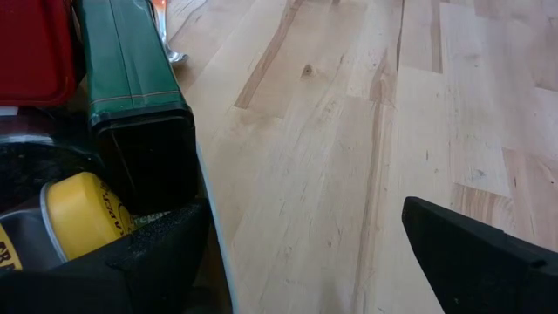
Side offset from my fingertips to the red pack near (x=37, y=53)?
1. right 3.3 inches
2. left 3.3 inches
2. left 3.3 inches
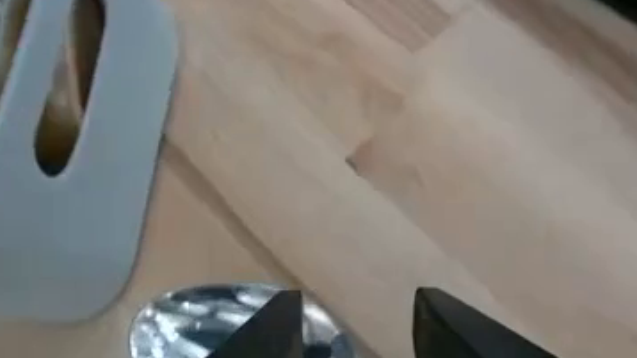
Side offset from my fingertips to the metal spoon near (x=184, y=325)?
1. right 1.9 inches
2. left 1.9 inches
2. left 1.9 inches
